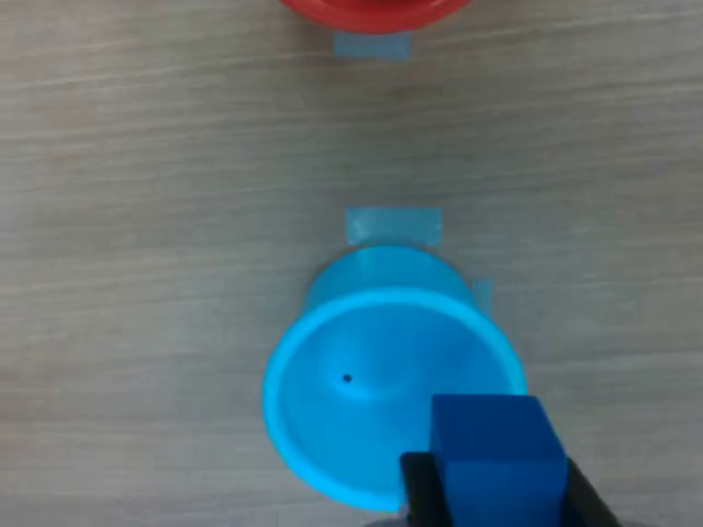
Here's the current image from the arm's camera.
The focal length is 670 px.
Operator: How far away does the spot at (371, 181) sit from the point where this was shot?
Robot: 29.8 centimeters
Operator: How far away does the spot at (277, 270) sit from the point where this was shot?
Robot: 31.5 centimeters
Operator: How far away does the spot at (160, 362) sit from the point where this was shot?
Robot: 33.5 centimeters
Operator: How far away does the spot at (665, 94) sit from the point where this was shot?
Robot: 28.2 centimeters
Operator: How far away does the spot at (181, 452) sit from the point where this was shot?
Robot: 35.4 centimeters
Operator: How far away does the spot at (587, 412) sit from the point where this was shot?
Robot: 33.9 centimeters
